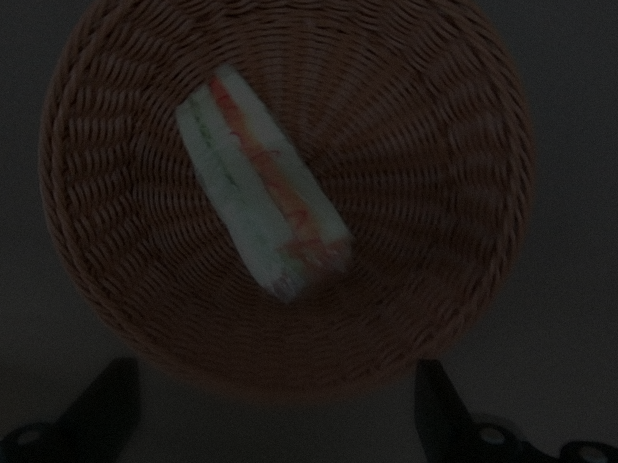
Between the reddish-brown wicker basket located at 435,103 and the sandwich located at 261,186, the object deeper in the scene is the reddish-brown wicker basket.
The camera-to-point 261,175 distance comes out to 232 mm.
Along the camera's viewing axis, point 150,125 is 310 mm out.
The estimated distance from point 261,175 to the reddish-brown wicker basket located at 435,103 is 136 mm.
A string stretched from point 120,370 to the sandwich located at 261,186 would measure 115 mm.
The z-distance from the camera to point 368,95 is 298 mm.
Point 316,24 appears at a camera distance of 287 mm.
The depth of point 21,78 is 316 mm.
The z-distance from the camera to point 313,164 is 312 mm.
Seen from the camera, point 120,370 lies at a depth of 138 mm.
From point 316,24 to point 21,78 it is 205 mm.
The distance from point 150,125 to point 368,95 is 145 mm.
